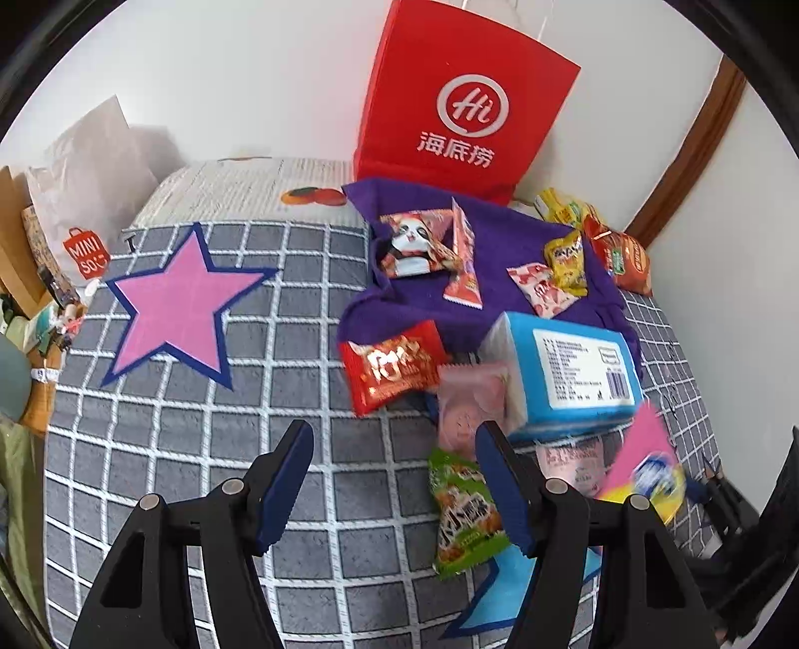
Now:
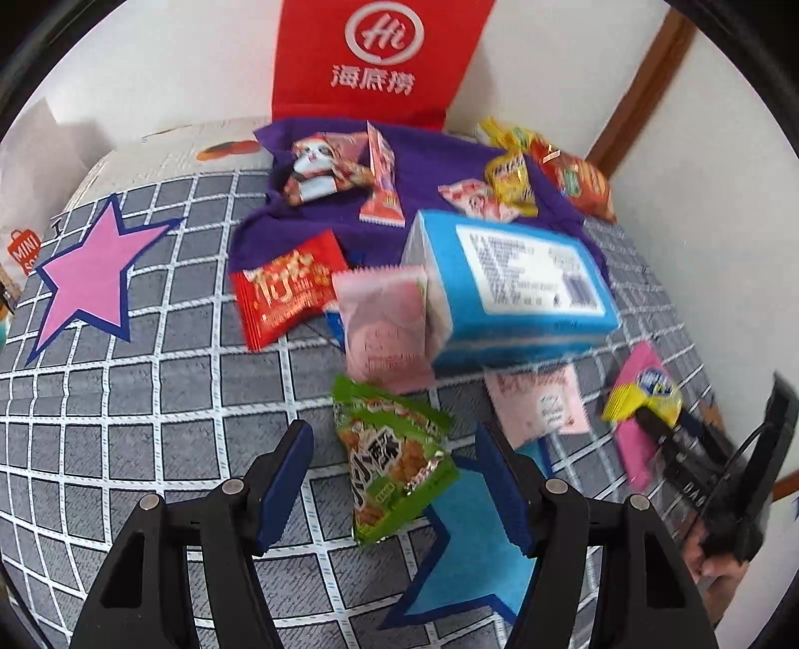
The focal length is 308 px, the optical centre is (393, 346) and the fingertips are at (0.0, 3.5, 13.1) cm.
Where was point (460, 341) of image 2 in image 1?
[528, 426]
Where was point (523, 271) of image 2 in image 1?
[578, 370]
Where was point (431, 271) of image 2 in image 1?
[512, 368]
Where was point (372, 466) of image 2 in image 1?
[464, 519]
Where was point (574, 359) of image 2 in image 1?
[602, 434]
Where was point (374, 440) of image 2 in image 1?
[468, 502]
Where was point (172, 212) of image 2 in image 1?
[265, 260]
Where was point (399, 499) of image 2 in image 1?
[480, 543]
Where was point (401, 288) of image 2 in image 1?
[490, 382]
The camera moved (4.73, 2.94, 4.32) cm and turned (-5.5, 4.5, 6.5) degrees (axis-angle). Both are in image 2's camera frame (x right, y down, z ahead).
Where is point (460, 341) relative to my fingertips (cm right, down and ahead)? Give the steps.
Same point in image 1: (528, 426)
Lens distortion: too large to triangulate
Estimated depth ≈ 15.9 cm
Right of the camera = (x - centre x) × depth / focal length = (460 - 393) × 15.9 / 308 = 3.5 cm
Down from the camera = (y - centre y) × depth / focal length = (341 - 346) × 15.9 / 308 = -0.3 cm
From the fingertips = (right, down, depth) - fingertips = (3.5, -0.3, 15.9) - (0.0, 3.5, 13.1) = (3.5, -3.8, 2.8) cm
Between the fingers? no
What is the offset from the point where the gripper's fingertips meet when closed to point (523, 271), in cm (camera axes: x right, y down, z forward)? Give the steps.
Same point in image 1: (578, 370)
Lens distortion: too large to triangulate
Estimated depth ≈ 17.6 cm
Right of the camera ≈ 8.1 cm
Down from the camera ≈ -4.7 cm
From the fingertips = (right, down, depth) - fingertips = (8.1, -4.7, 17.6) - (0.0, 3.5, 13.1) = (8.1, -8.2, 4.5) cm
Between the fingers? no
